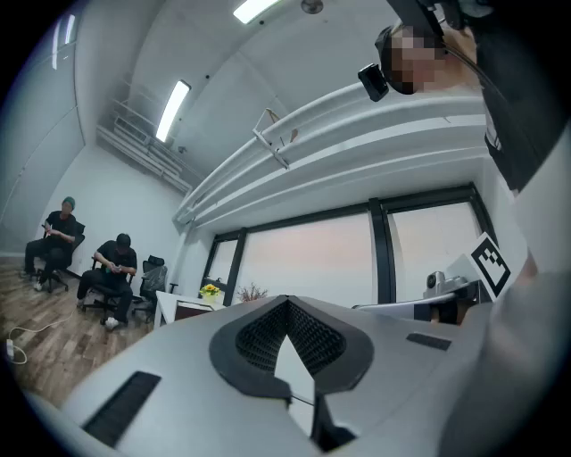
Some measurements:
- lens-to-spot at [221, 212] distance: 209 centimetres
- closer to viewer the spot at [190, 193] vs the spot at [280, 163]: The spot at [280, 163]
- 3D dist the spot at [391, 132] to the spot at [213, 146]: 287 centimetres
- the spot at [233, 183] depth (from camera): 140 centimetres
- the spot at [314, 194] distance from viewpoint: 111 centimetres
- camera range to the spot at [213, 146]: 227 centimetres
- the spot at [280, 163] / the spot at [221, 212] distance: 146 centimetres
